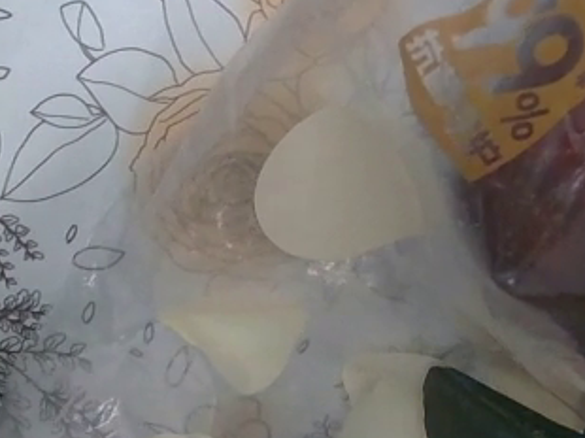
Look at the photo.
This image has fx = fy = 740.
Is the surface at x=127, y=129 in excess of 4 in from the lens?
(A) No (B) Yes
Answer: B
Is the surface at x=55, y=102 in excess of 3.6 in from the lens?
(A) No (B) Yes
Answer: B
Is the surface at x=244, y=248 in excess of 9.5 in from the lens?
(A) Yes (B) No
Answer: B
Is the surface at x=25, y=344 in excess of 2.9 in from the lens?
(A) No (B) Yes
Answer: B
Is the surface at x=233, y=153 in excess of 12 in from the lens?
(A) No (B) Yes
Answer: A
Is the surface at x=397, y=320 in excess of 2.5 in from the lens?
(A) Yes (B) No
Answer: A
